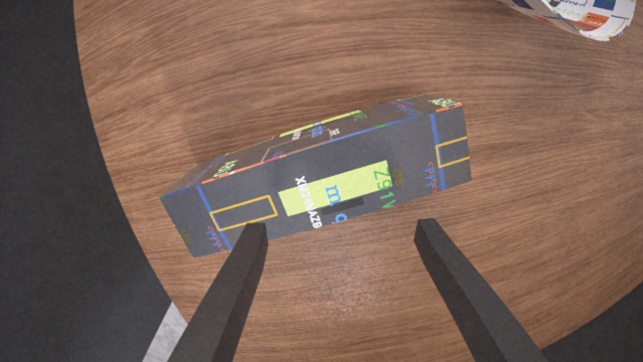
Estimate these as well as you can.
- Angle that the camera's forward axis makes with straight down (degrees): 22
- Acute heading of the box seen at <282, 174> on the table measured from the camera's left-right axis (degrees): 17
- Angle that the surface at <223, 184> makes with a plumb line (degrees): 90
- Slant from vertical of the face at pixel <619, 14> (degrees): 13
